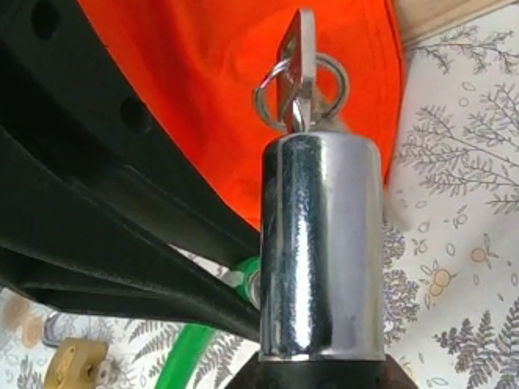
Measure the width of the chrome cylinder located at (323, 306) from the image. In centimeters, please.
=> 2.1cm.
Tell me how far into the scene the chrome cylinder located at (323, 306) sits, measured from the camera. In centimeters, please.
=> 11.7cm.
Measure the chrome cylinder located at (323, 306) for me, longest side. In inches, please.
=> 1.6in.
